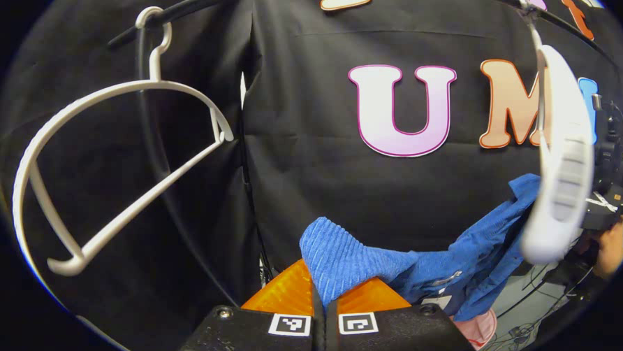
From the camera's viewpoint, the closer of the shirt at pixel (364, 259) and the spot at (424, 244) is the shirt at pixel (364, 259).
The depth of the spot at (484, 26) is 34.4 cm.
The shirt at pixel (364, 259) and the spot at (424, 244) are 66.4 cm apart.
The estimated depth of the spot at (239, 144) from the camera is 66.5 cm.
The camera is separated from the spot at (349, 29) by 50.8 cm.
